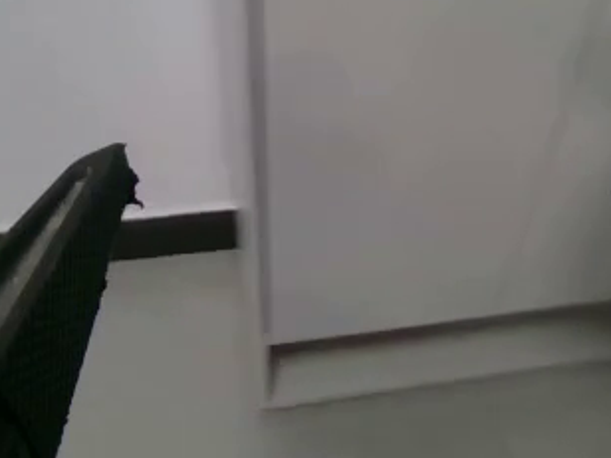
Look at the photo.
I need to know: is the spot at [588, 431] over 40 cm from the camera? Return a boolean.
True
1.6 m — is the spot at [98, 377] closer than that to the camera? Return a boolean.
True
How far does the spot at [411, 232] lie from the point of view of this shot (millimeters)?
~517 mm.
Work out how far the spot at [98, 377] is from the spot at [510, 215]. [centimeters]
~45.5 cm.
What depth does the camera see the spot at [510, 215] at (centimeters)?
~52.3 cm.
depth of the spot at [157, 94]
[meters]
~0.640 m.
